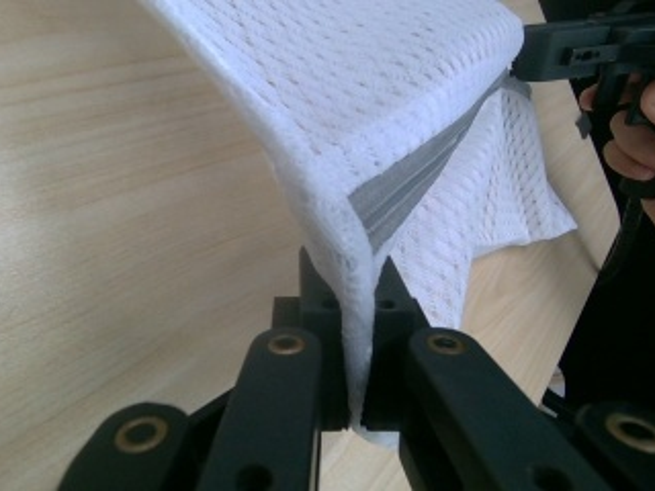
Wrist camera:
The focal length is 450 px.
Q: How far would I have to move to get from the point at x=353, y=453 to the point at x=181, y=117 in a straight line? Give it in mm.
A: Roughly 135 millimetres.
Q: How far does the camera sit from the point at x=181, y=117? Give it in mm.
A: Roughly 143 millimetres.
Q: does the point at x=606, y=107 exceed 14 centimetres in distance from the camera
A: Yes.
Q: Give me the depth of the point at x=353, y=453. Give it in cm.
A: Roughly 16.7 centimetres.
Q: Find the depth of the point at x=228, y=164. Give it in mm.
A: Roughly 153 millimetres.
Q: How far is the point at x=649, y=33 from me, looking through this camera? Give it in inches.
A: Roughly 8.8 inches.
